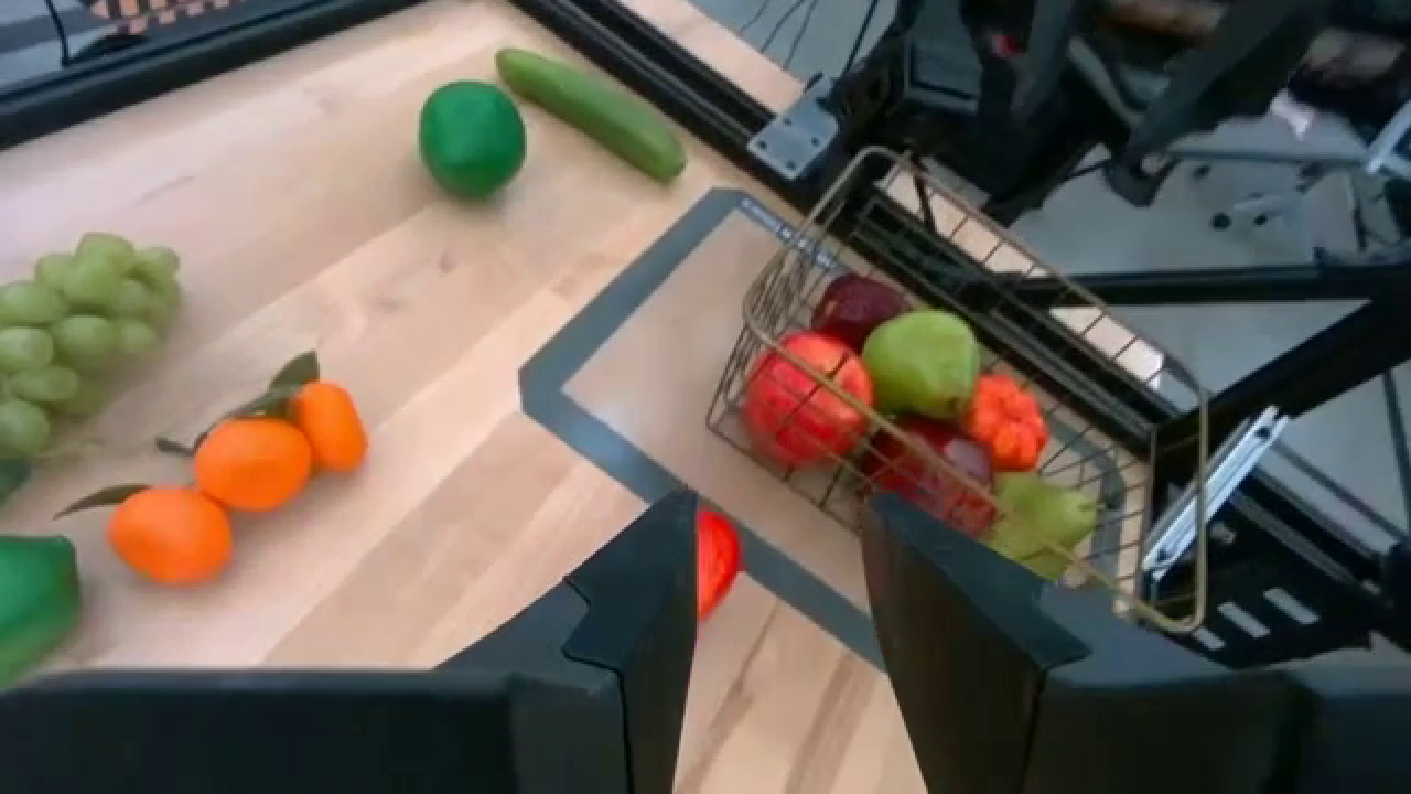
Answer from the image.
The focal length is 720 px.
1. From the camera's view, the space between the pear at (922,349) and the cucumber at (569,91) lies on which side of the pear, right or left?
left
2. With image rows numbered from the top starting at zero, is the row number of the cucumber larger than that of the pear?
no
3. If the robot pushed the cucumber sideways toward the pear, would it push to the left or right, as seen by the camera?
right
